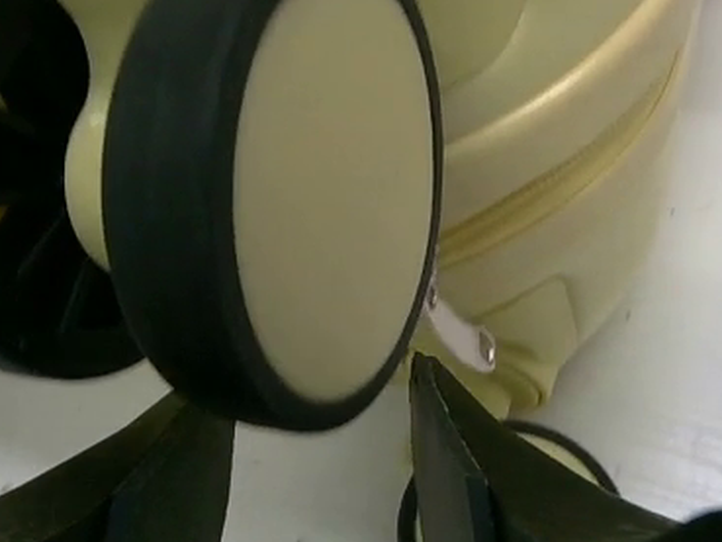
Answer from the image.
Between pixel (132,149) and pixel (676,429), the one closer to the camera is pixel (132,149).
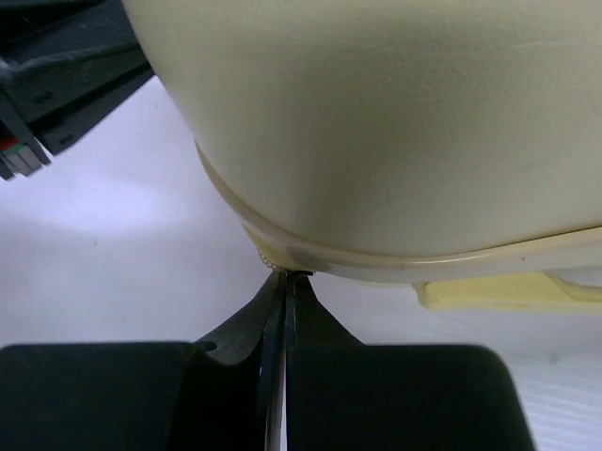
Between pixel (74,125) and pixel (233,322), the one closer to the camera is pixel (233,322).
